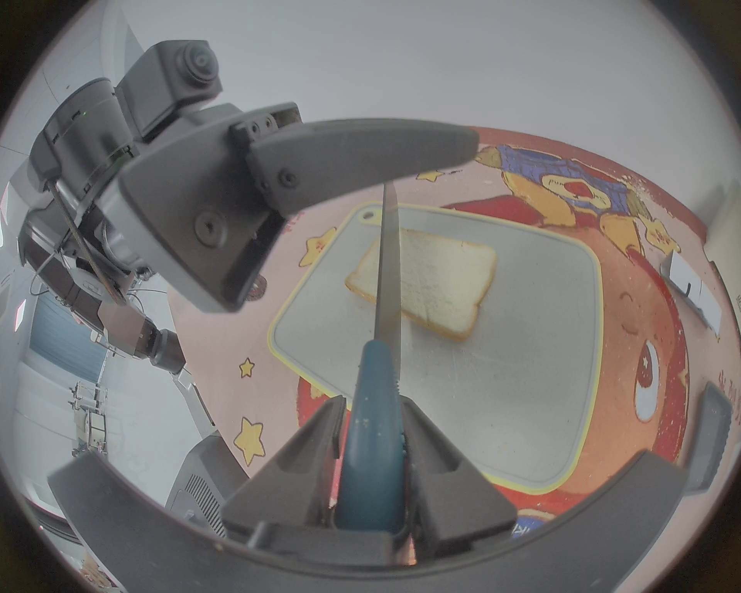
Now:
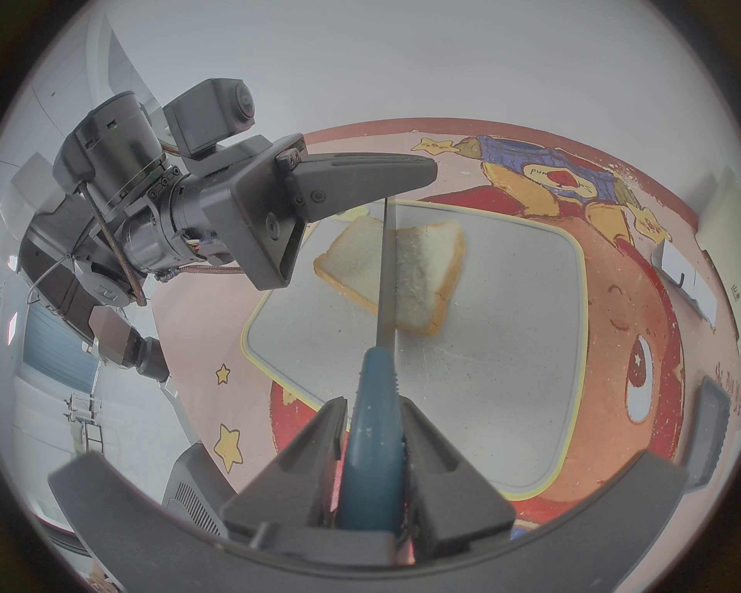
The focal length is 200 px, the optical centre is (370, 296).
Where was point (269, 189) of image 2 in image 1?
moved
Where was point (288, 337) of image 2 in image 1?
[317, 335]
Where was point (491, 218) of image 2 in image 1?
[514, 227]
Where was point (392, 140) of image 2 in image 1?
hidden
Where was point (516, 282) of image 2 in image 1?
[537, 289]
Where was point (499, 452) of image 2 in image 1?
[520, 447]
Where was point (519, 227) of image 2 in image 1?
[539, 237]
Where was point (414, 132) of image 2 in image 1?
hidden
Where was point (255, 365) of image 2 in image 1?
[282, 361]
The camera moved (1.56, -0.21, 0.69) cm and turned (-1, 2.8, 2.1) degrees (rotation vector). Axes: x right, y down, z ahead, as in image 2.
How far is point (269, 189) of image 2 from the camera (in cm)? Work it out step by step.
Same point in image 1: it moved, so can't triangulate
Depth: about 7.2 cm
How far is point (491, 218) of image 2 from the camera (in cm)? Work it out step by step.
Same point in image 1: (514, 227)
Lens distortion: too large to triangulate
Depth: about 15.5 cm
